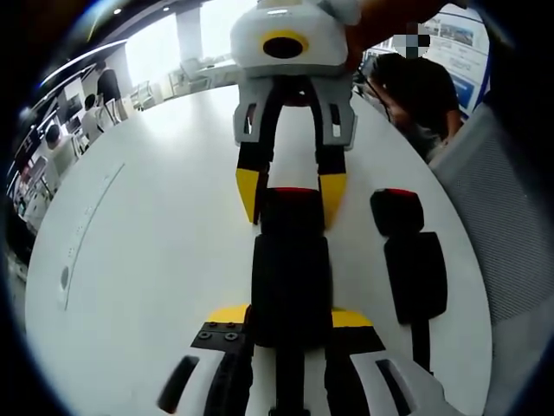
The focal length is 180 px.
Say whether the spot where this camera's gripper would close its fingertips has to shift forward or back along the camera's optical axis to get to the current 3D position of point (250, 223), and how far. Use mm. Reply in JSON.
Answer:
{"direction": "forward", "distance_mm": 48}

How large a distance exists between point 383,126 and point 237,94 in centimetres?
38.5

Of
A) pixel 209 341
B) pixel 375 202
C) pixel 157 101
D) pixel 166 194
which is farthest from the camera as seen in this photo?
pixel 157 101

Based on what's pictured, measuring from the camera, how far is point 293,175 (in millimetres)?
201

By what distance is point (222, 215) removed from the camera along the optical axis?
16.8cm

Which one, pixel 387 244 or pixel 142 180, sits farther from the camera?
pixel 142 180

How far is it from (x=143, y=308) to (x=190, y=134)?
0.942 feet

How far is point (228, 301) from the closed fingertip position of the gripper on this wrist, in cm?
4.7

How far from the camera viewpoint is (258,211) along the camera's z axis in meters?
0.16

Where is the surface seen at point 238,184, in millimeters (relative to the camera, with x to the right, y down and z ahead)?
(-40, -31, 148)

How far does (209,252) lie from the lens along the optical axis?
5.75 inches

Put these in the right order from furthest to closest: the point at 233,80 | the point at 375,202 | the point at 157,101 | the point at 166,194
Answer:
the point at 157,101
the point at 233,80
the point at 166,194
the point at 375,202

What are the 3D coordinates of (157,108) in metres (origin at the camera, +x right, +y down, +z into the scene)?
(-0.461, -0.401, 0.441)

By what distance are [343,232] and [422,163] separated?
0.757 ft

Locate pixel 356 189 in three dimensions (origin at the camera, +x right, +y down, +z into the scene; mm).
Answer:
(77, -35, 191)

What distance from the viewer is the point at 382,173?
0.693ft

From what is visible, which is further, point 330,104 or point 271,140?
point 271,140

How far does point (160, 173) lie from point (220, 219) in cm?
14.3

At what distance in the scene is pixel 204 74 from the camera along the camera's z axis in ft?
4.26

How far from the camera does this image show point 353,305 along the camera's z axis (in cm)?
12.2

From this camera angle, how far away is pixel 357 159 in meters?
0.23

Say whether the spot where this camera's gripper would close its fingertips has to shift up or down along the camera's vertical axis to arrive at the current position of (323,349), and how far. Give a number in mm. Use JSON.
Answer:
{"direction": "down", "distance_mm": 31}

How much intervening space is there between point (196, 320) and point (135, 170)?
0.27 m

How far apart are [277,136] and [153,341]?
0.29m

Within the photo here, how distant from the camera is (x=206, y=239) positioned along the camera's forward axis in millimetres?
153

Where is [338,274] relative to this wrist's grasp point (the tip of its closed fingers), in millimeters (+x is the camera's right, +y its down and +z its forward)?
(37, -17, 21)

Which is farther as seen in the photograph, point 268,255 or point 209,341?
point 268,255
